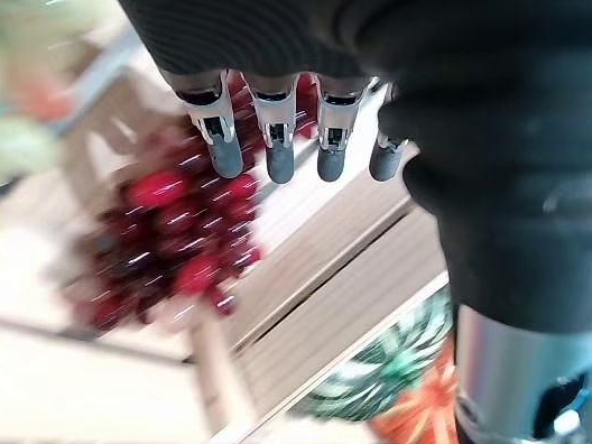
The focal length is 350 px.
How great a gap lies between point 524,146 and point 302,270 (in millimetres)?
291

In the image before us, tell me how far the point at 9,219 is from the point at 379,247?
264 mm

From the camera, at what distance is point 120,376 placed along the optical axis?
234 millimetres

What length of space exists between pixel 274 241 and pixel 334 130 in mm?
209

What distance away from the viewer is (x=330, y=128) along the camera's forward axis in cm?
15.6

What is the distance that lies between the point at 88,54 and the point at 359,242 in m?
0.228

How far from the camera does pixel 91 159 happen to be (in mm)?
242

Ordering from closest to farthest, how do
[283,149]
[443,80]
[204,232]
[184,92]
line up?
[443,80] → [184,92] → [283,149] → [204,232]

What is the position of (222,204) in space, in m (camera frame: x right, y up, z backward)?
(-0.048, 0.011, -0.235)

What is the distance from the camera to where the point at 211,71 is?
9.4 cm

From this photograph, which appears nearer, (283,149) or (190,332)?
(283,149)

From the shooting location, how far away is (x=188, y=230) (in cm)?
23.0

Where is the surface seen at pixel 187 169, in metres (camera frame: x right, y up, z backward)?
(-0.067, 0.032, -0.224)

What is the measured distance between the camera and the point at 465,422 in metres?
0.075

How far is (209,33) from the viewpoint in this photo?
7.4cm

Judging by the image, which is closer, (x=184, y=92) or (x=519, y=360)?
(x=519, y=360)

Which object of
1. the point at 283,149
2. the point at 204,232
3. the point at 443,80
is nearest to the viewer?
the point at 443,80

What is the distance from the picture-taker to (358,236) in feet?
1.026

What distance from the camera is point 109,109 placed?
0.229 m

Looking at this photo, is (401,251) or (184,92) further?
(401,251)

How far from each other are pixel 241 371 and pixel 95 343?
0.389 feet

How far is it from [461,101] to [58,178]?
26.3 cm

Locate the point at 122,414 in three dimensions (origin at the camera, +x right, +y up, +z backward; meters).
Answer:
(-0.111, -0.123, -0.219)
